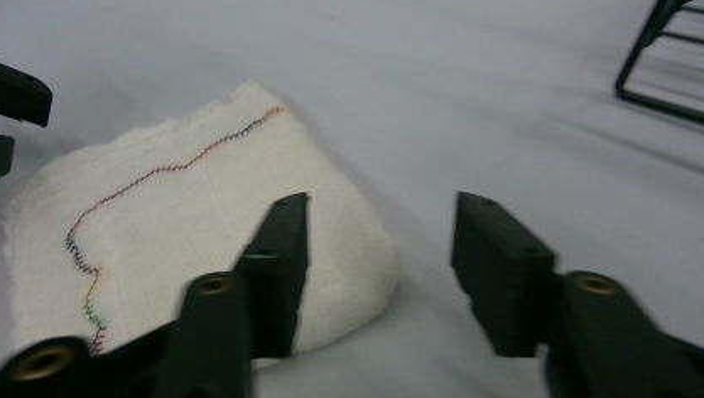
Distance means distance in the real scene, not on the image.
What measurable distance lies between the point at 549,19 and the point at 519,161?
0.338ft

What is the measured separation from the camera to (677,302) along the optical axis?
119 millimetres

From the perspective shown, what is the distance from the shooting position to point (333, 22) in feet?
0.775

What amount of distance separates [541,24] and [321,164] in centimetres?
14.8

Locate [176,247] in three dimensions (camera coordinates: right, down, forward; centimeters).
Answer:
(-7.8, 2.1, 16.2)

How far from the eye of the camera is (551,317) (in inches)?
2.78

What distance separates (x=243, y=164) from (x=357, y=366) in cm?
10.6

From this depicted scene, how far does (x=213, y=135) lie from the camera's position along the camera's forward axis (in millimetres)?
196

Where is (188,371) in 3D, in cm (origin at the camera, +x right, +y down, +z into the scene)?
(-2.2, 2.4, 4.9)

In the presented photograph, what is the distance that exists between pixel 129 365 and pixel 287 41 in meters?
0.216

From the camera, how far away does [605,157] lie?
15.1 centimetres

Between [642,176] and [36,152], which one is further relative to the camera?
[36,152]

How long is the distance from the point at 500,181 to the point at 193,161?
0.487 feet

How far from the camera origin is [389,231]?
15.0 cm

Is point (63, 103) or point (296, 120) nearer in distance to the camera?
point (296, 120)

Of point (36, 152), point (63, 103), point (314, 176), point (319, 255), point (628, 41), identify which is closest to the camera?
point (319, 255)

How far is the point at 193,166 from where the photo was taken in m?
0.186

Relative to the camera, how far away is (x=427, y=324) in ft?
0.420

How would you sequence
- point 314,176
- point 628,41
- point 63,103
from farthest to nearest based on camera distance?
point 63,103, point 628,41, point 314,176

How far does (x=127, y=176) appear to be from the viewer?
0.192 metres

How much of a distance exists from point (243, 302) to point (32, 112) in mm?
189

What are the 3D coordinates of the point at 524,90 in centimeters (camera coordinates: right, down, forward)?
(8.4, -5.3, 17.8)
